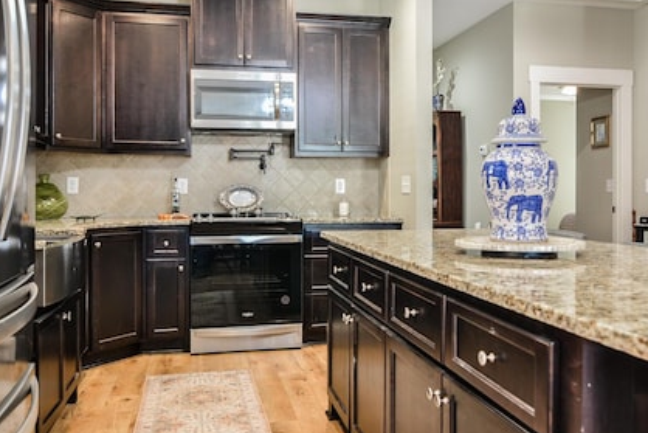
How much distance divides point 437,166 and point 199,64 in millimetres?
3067

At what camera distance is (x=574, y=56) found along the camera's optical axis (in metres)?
5.44

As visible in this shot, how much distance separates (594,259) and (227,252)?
2.76 metres

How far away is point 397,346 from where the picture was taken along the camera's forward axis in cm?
182

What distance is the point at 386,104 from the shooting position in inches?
183

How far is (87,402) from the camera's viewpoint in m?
3.18

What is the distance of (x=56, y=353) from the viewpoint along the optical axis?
104 inches

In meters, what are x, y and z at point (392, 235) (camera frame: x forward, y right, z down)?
(2.66, 0.31, 0.08)

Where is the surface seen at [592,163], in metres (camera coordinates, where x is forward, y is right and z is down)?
(5.90, 2.69, -0.53)

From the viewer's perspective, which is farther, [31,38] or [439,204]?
[439,204]

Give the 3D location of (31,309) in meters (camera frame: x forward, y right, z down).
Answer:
(1.51, -0.71, 0.23)

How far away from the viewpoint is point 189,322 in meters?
4.11

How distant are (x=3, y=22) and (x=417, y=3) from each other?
131 inches

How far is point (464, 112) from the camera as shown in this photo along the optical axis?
6.49 metres

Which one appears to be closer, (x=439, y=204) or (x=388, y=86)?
(x=388, y=86)

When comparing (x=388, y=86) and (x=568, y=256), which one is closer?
(x=568, y=256)

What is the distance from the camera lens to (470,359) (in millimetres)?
1330

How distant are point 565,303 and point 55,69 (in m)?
3.81

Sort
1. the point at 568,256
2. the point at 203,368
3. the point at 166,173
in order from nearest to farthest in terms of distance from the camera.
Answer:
the point at 568,256
the point at 203,368
the point at 166,173

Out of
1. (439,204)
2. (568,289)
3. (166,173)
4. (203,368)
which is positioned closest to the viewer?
(568,289)

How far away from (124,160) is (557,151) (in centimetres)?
737

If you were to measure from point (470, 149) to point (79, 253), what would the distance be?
14.0 feet

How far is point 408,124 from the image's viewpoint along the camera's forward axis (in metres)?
4.28
